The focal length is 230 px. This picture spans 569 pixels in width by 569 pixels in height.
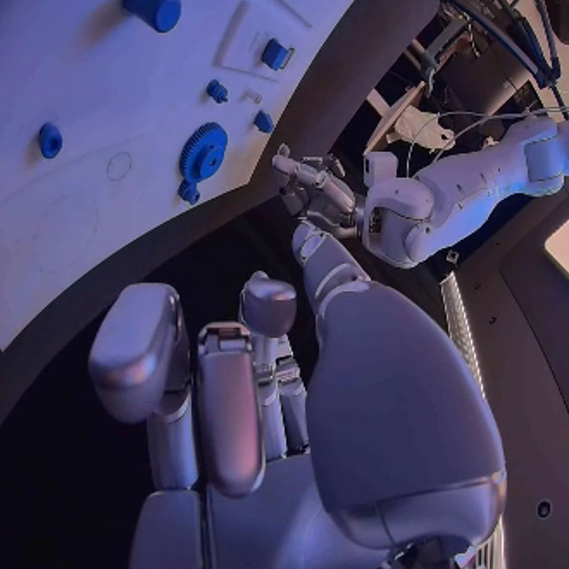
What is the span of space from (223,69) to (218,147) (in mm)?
69

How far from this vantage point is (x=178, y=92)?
0.544 ft

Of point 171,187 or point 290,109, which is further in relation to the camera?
point 290,109

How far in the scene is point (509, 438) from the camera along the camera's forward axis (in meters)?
0.861

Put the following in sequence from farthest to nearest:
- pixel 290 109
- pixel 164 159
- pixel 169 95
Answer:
pixel 290 109 > pixel 164 159 > pixel 169 95

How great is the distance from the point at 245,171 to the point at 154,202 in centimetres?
18.0

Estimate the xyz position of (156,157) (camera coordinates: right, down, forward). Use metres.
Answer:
(-0.123, -0.096, 0.196)

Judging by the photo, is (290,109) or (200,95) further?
(290,109)

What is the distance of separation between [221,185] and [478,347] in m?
2.149

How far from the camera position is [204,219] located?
1.255 ft

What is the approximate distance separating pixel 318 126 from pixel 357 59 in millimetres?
155

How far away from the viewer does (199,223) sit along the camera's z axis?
37.4 centimetres

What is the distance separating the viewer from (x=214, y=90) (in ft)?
0.620

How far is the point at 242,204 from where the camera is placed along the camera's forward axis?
0.476 meters

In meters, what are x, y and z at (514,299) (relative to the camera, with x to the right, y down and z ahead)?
(1.975, 0.041, 1.379)

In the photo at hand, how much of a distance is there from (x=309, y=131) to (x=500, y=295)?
222.4cm

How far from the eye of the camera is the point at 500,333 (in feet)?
4.426

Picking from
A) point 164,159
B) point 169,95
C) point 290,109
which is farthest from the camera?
point 290,109

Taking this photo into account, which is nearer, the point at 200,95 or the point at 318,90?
the point at 200,95

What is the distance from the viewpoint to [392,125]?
1374mm

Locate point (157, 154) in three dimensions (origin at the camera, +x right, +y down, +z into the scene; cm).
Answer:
(-12.1, -9.9, 19.6)

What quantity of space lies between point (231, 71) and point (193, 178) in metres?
0.099

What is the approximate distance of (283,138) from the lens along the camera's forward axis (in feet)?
1.353
